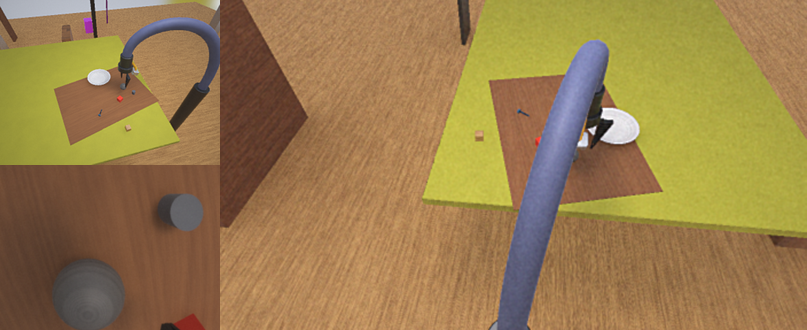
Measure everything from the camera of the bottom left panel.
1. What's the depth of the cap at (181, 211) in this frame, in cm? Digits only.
10.3
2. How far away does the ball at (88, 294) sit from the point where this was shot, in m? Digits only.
0.091
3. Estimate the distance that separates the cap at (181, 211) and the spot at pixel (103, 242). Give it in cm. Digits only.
5.2
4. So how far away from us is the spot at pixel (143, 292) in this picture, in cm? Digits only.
13.8
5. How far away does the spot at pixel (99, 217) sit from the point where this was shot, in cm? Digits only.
12.2
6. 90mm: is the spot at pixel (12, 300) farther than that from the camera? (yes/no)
yes
